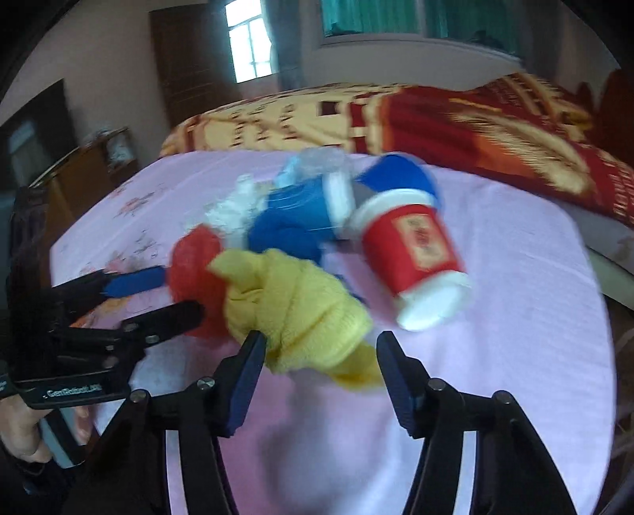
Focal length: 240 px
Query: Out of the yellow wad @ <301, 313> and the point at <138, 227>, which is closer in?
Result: the yellow wad @ <301, 313>
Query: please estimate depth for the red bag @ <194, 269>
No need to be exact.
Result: about 12 cm
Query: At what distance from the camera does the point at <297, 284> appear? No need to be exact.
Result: about 12 cm
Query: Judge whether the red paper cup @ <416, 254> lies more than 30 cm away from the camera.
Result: no
